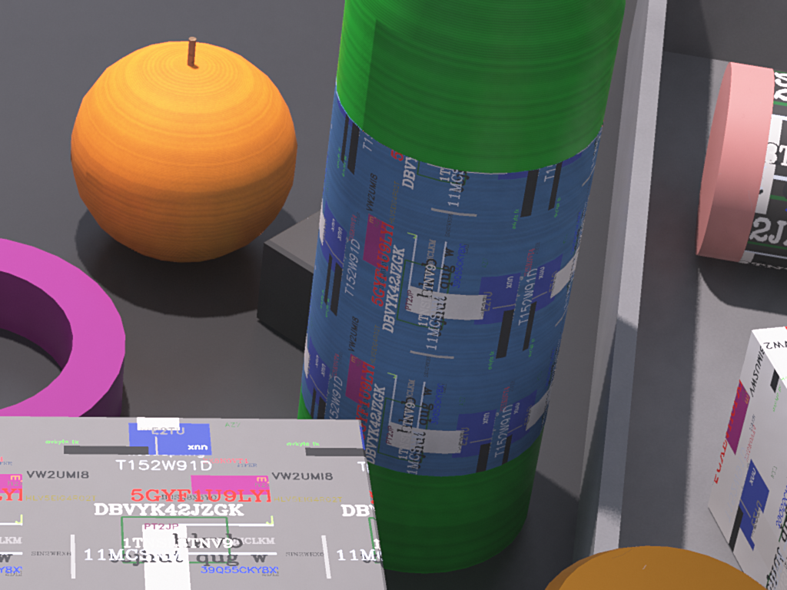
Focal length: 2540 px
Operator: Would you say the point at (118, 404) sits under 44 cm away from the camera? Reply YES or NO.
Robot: NO
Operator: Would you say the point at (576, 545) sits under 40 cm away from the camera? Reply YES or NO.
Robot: NO
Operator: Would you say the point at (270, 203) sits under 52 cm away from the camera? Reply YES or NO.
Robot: NO
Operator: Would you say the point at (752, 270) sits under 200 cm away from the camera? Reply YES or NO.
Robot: YES
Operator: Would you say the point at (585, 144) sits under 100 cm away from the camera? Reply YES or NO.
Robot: YES
